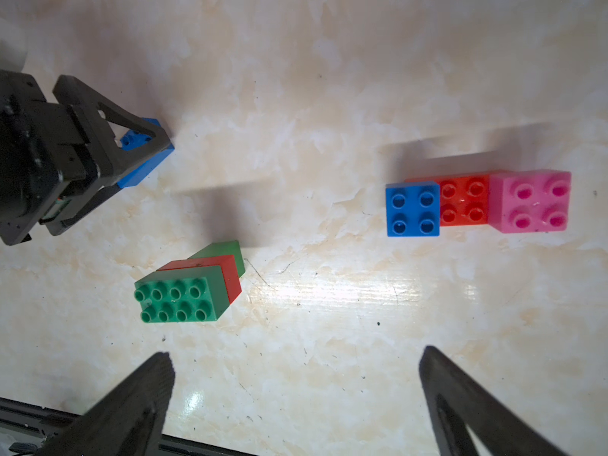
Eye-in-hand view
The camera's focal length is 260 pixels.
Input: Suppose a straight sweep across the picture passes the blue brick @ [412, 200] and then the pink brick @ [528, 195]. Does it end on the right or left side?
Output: right
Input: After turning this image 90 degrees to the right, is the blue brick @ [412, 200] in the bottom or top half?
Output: bottom
